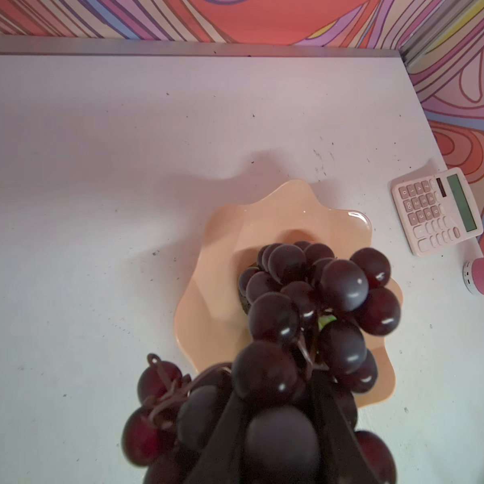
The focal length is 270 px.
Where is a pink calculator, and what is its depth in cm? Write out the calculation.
Location: (441, 220)
Edges: (426, 177), (450, 245)
Apparent size = √((450 - 426)² + (245 - 177)²) = 72 px
True size ≈ 11.9 cm
Distance = focal length × true size / apparent size = 270 × 11.9 / 72 = 44.6 cm
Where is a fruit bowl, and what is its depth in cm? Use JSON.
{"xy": [288, 217], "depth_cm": 32.9}
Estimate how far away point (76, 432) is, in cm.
22.8
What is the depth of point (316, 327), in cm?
10.8
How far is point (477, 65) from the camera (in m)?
0.528
